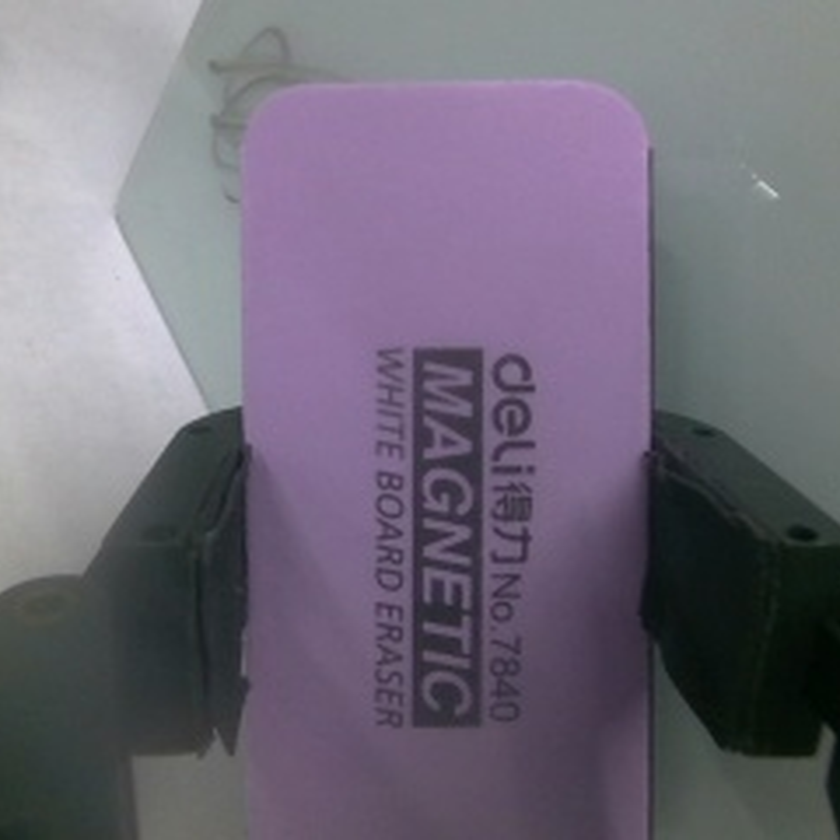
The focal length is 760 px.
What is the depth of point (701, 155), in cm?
10.7
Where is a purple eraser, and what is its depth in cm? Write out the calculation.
Location: (449, 341)
Edges: (253, 462), (642, 462)
Apparent size = 642 - 253 = 389 px
True size ≈ 4.4 cm
Depth = focal length · true size / apparent size = 760 · 4.4 / 389 = 8.6 cm
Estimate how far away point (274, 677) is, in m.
0.088
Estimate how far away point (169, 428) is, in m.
0.186
